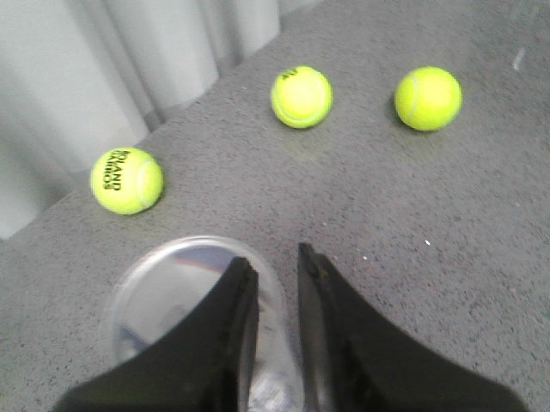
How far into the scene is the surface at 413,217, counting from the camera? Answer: 42.1 cm
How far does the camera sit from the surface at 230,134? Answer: 49.8 cm
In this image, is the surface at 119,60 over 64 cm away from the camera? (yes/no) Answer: no
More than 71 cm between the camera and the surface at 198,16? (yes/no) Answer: no
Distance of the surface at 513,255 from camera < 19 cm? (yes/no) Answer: no
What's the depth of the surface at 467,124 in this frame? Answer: 47.8 cm
